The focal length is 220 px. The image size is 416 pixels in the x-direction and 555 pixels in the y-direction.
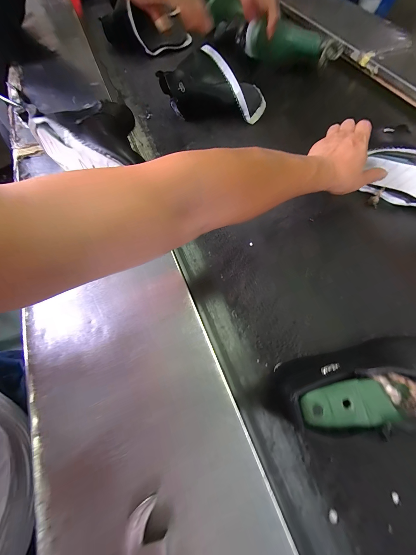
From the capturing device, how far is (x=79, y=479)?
0.23 m

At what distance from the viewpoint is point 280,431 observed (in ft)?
0.90

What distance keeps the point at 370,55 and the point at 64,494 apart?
40.10 inches

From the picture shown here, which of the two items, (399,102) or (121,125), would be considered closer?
(121,125)

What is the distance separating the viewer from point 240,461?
23.4cm

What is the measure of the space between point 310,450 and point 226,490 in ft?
0.37

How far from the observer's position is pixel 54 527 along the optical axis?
215mm

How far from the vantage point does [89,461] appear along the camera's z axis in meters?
0.24

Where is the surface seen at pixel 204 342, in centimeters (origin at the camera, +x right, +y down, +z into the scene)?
(-0.5, 8.4, 28.1)

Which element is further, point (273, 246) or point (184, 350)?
point (273, 246)

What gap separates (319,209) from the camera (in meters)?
0.41

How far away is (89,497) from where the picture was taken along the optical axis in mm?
224

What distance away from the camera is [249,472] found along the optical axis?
0.23 metres

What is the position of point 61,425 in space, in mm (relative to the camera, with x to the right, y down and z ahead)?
(-169, 171, 250)

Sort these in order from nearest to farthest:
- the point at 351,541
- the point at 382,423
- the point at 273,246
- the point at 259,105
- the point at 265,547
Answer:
1. the point at 382,423
2. the point at 265,547
3. the point at 351,541
4. the point at 273,246
5. the point at 259,105

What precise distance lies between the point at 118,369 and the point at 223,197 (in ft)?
0.80

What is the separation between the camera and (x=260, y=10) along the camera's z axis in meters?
0.48

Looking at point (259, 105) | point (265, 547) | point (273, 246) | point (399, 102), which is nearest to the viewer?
point (265, 547)

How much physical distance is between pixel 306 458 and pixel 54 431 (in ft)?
0.98

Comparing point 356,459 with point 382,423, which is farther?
point 356,459

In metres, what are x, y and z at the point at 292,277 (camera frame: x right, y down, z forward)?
(0.141, 0.000, 0.363)

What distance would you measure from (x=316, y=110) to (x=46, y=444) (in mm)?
961

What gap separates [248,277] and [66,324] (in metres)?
0.28
